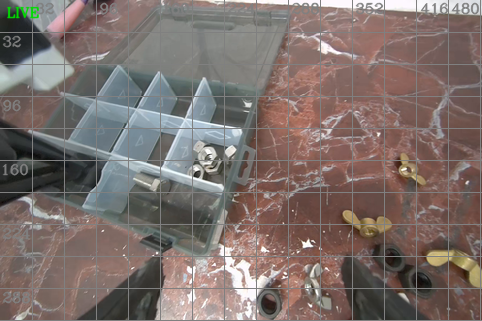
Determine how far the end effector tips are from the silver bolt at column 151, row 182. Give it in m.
about 0.197 m

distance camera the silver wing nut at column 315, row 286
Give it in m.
about 0.177 m

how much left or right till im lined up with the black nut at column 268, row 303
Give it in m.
right 0.020 m

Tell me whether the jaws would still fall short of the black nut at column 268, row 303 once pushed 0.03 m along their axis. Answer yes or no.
yes

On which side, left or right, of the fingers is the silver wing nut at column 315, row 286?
right

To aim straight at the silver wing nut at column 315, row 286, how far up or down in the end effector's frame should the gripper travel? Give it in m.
down 0.094 m

